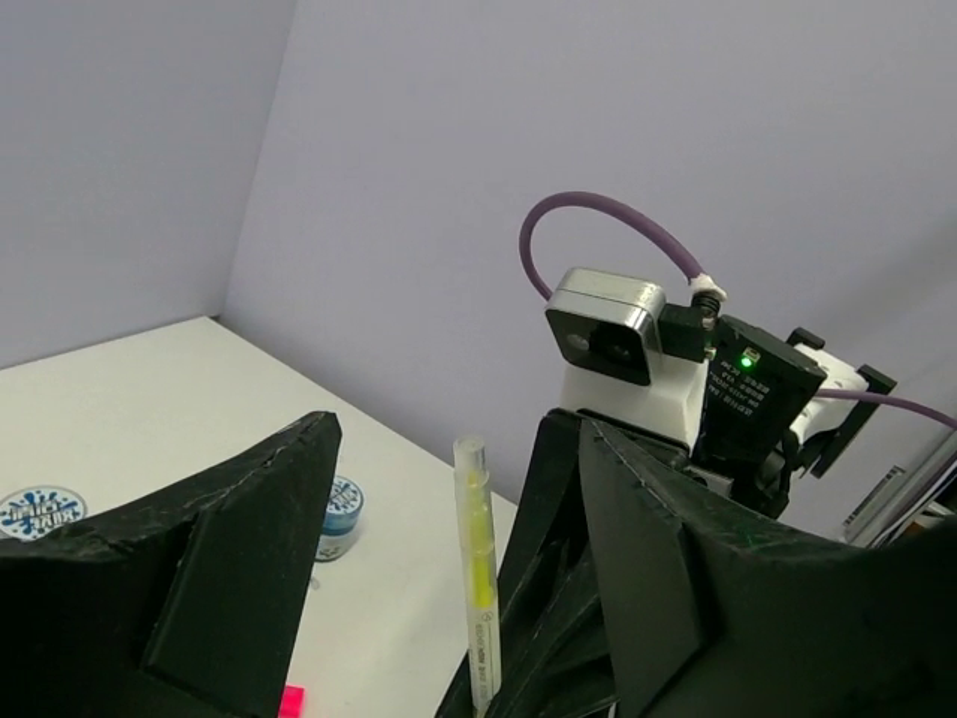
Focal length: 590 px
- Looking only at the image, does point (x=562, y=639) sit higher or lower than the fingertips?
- In the image, point (x=562, y=639) appears lower than the fingertips.
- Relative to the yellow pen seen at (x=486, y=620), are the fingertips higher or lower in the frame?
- The fingertips are higher in the frame.
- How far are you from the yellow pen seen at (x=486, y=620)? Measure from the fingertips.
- About 62 mm straight-line.
